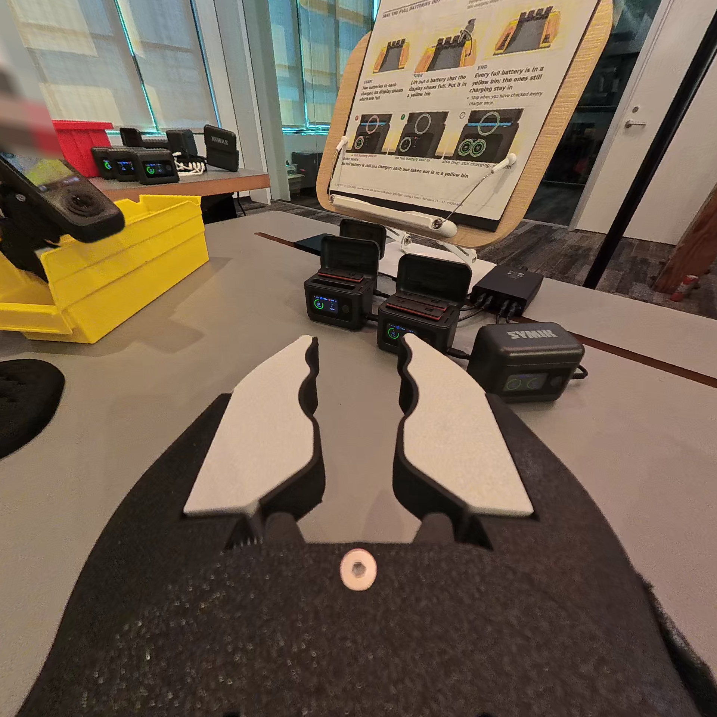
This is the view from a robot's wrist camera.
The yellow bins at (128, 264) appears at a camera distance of 36.6 cm.
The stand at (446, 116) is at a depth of 35.2 cm.
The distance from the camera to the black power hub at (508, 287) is 39.9 cm.
